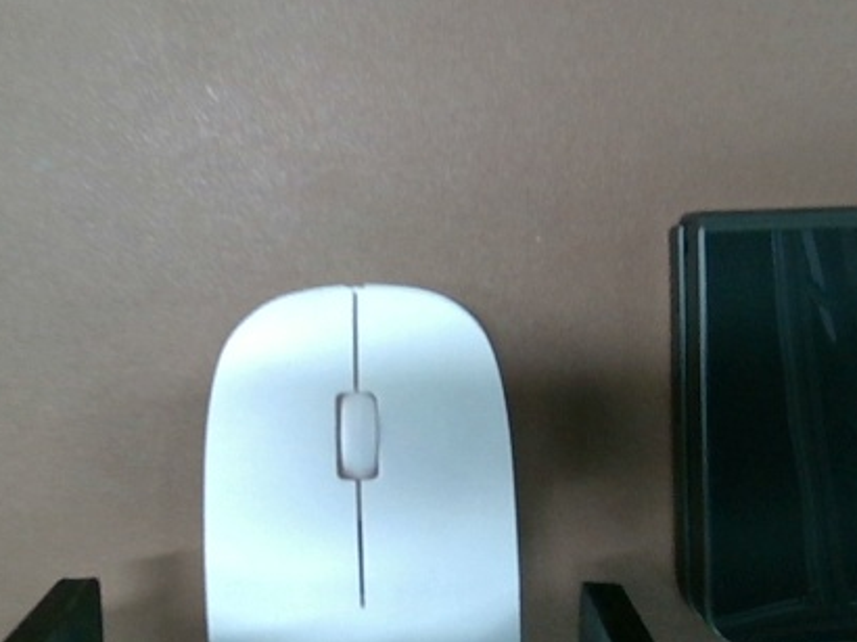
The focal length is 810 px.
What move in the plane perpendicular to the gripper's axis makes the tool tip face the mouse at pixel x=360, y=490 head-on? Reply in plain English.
The offset is 0.4 cm to the right and 2.6 cm up.
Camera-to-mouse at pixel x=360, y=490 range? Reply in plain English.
Its depth is about 15.3 cm.
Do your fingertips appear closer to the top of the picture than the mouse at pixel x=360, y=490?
No.
